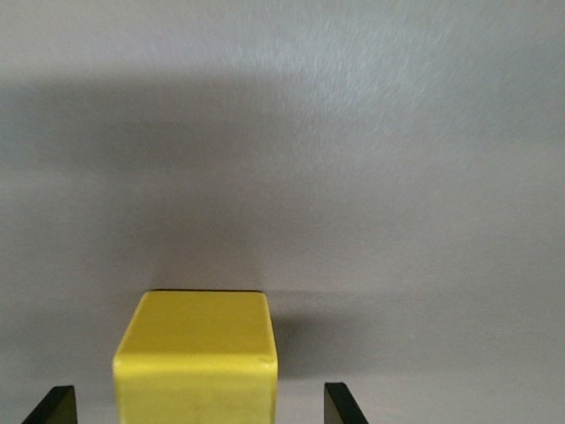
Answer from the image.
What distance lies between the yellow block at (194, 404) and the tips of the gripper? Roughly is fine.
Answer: 4 cm
